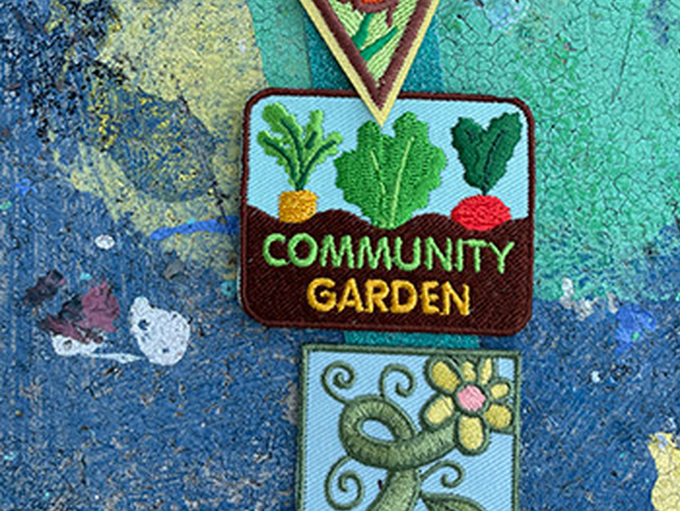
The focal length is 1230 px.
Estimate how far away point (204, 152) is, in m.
0.241
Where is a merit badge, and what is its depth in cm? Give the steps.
Position in the image: (389, 214)
Edge pixels: (245, 203), (533, 222)
Span in pixels = sqrt((533 - 245)^2 + (222 - 203)^2) = 289 px
Actual span: about 5.5 cm
Depth = focal length * actual span / span in pixels = 1230 * 5.5 / 289 = 23.4 cm
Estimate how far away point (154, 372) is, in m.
0.239
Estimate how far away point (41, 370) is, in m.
0.239
